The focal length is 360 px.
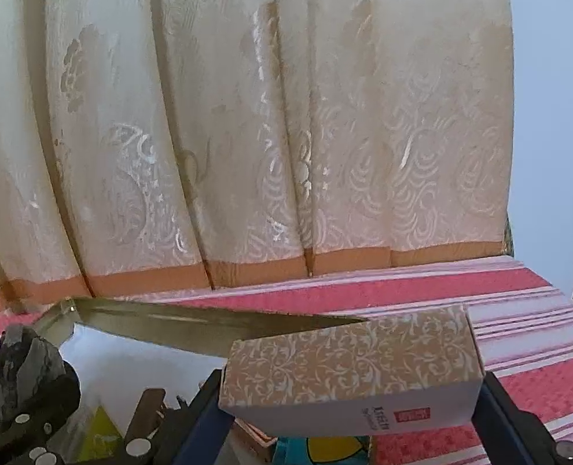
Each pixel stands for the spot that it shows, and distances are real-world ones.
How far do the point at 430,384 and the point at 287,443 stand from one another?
83 mm

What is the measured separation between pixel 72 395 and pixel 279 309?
22.9 centimetres

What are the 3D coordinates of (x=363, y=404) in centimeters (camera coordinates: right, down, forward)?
(1.9, 4.5, 8.4)

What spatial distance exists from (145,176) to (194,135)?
6.3 centimetres

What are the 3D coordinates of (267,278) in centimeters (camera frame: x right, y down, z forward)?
(-2.1, 5.0, 39.1)

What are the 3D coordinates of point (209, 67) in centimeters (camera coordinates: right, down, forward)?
(-8.0, -16.1, 31.6)

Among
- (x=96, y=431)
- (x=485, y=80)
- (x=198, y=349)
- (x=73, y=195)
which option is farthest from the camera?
(x=73, y=195)

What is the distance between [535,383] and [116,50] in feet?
1.512

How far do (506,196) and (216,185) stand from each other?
334mm

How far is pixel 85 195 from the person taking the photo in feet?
1.133

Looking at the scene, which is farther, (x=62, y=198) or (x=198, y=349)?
(x=62, y=198)

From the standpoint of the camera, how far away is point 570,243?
1.540 feet

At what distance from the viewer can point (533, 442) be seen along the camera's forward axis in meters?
0.056

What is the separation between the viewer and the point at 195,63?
320 mm

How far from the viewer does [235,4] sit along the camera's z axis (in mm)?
284

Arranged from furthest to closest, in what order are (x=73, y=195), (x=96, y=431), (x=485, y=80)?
1. (x=73, y=195)
2. (x=485, y=80)
3. (x=96, y=431)

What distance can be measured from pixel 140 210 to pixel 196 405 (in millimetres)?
300

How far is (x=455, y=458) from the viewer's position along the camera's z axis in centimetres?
15.2

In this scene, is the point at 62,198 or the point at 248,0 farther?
the point at 62,198

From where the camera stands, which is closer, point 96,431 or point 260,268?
point 96,431

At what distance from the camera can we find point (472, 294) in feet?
1.053

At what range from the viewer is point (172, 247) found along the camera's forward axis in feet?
1.212

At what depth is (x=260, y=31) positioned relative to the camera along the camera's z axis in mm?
291
